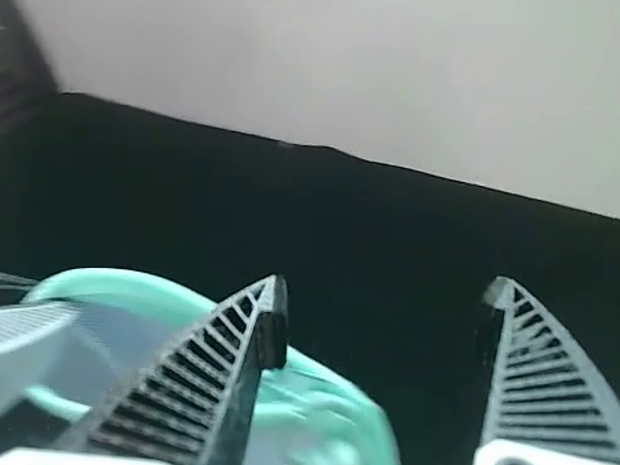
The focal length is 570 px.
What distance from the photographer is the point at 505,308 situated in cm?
11.8

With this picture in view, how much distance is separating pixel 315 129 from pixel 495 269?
22.7 cm

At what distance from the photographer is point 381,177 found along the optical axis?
558 millimetres

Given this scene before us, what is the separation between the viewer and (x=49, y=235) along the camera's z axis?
0.581 metres

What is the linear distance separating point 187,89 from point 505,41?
14.50 inches

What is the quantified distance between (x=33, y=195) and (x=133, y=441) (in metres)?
0.621

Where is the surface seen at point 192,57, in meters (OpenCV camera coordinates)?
(-0.122, -0.181, 0.584)

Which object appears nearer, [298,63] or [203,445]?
[203,445]

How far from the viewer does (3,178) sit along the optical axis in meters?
0.670

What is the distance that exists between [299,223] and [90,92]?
0.385 m

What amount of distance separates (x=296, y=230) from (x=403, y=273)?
0.112m

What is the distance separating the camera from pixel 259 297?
13.0 centimetres

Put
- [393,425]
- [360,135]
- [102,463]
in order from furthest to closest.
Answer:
1. [360,135]
2. [393,425]
3. [102,463]

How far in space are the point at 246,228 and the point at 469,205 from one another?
0.205m

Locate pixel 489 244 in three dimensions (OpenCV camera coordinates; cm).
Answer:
(14.8, 1.0, 47.7)

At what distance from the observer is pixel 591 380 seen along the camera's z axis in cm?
9.5

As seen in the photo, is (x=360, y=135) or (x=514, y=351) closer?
(x=514, y=351)

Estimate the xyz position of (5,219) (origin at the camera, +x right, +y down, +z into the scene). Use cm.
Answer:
(-32.4, -1.4, 61.4)

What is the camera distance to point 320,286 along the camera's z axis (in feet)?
1.573

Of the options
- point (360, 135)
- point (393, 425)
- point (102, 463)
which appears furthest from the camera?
point (360, 135)

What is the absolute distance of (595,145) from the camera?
412 mm

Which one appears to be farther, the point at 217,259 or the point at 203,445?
the point at 217,259

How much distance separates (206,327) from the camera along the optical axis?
0.378 ft
